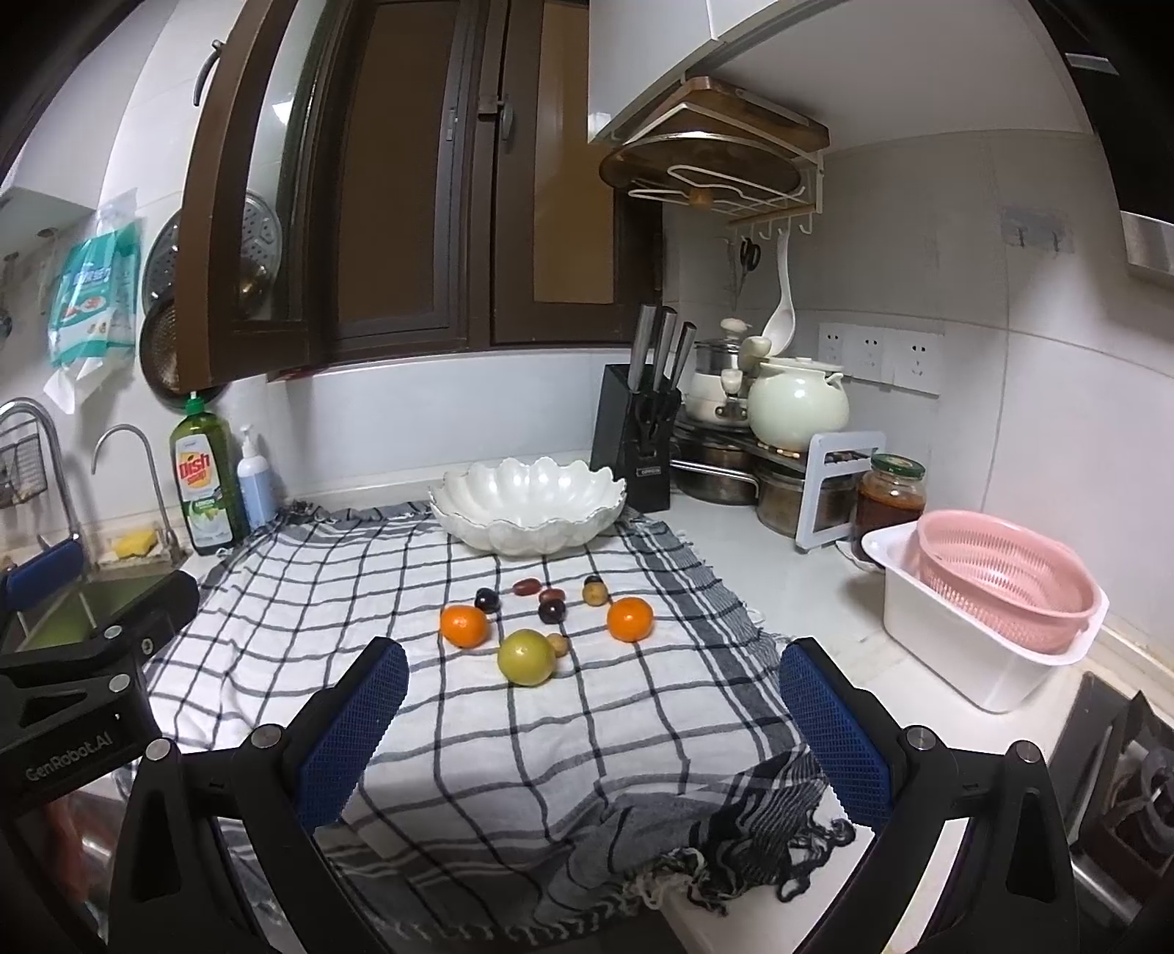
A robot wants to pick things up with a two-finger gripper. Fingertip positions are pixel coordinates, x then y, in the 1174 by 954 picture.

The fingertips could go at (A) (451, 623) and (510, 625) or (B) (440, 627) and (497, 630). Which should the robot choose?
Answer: B

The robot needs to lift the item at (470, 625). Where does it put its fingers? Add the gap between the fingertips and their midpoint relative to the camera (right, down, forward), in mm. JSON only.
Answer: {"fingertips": [[431, 636], [500, 632]], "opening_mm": 68, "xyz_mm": [-124, 124, 413]}

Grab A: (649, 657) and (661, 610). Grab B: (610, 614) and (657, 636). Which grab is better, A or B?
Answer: B

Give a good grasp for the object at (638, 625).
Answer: [[588, 620], [671, 633]]

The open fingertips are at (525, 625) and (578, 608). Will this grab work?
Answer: Yes

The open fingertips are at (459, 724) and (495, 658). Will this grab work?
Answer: No

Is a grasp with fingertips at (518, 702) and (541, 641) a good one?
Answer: Yes

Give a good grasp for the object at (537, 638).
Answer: [[487, 672], [568, 666]]

